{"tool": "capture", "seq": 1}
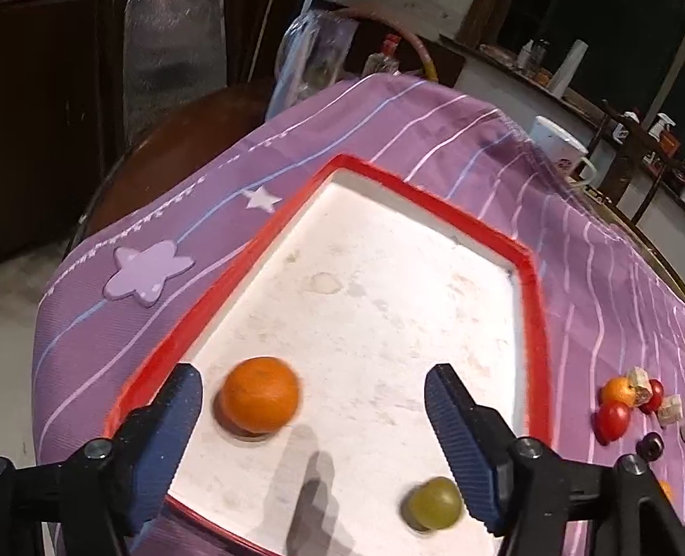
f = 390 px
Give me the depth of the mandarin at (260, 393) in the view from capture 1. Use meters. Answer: ~0.156 m
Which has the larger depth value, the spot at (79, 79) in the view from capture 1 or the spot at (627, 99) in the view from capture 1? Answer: the spot at (627, 99) in the view from capture 1
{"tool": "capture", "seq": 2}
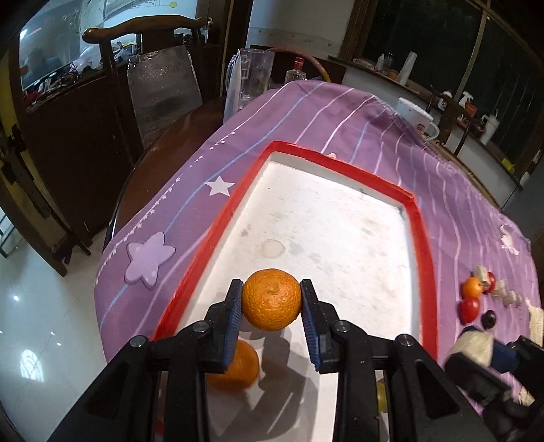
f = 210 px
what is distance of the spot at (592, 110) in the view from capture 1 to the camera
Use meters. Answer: ~1.351 m
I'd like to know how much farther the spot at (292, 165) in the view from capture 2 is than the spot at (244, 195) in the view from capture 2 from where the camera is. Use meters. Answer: ~0.057 m
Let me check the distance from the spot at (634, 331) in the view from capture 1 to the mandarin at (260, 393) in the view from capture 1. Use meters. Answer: ~0.446 m
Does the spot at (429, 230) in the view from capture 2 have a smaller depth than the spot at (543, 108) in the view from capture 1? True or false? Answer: true
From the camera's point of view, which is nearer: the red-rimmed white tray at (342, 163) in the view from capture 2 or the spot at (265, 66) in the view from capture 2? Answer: the red-rimmed white tray at (342, 163) in the view from capture 2
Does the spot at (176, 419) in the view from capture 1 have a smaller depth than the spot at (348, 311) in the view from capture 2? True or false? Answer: true
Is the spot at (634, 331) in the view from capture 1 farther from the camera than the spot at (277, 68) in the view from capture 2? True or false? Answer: false
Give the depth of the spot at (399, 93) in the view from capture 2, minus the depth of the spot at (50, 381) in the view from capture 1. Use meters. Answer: 0.968 m
